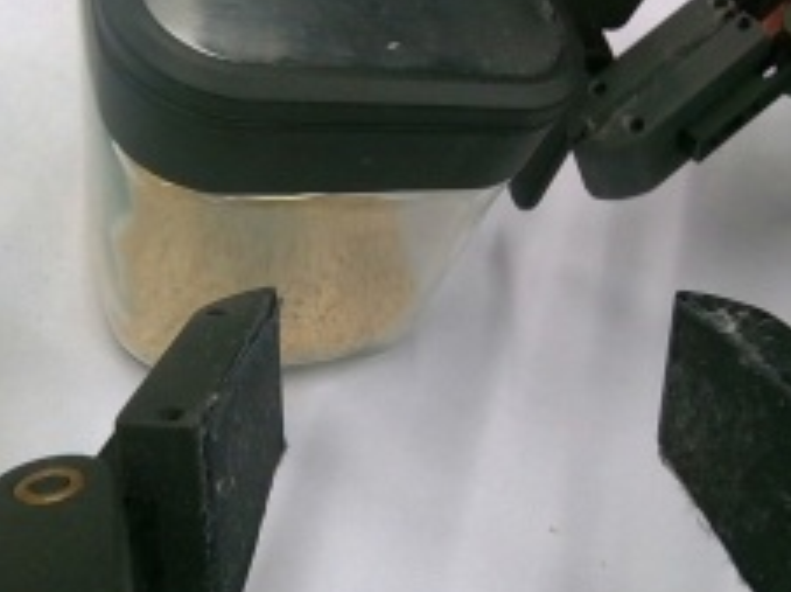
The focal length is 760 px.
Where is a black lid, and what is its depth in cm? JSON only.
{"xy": [334, 50], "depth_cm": 10.8}
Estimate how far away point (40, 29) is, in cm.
20.3
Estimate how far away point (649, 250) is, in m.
0.232
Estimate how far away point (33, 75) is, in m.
0.195
